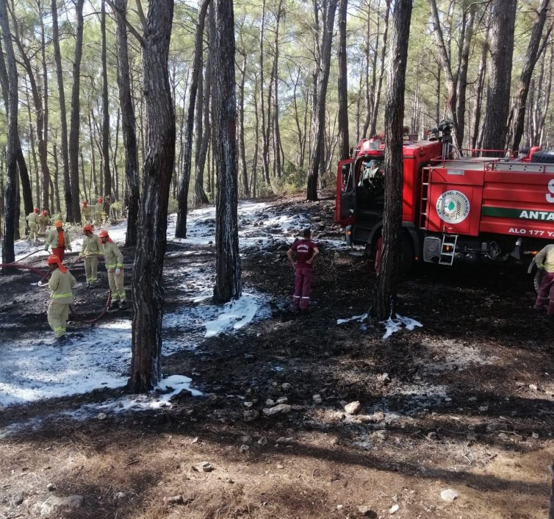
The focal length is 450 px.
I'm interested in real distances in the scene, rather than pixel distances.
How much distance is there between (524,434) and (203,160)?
54.4 feet

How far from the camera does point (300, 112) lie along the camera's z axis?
130 ft

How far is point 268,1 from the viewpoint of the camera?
2567 centimetres

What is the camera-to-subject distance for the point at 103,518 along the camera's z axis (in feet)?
10.8

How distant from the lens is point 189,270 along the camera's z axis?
11.0 metres

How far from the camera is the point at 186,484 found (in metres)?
3.64

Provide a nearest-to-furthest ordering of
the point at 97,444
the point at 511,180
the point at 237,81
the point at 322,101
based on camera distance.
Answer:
1. the point at 97,444
2. the point at 511,180
3. the point at 322,101
4. the point at 237,81

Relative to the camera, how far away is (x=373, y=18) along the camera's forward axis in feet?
87.2

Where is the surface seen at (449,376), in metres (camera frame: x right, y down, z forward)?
(2.15, 1.46, 5.64)

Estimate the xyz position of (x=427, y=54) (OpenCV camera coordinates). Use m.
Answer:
(7.67, -10.47, 23.06)

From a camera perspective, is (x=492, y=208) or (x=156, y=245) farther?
(x=492, y=208)

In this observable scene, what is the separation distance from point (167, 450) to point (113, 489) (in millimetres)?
602

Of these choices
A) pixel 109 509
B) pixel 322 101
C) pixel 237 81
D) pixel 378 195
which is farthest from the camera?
pixel 237 81

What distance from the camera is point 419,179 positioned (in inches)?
361

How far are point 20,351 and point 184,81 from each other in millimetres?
27996

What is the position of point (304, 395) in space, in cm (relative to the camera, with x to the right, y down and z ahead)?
(33, 158, 528)

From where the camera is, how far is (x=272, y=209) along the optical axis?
57.4 ft

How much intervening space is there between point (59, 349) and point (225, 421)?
3.65 meters

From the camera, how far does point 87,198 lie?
42.6 m

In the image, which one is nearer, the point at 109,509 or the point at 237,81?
the point at 109,509

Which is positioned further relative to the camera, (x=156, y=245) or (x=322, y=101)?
(x=322, y=101)

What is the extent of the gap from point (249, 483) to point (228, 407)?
1347mm

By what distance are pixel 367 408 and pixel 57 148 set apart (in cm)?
3769
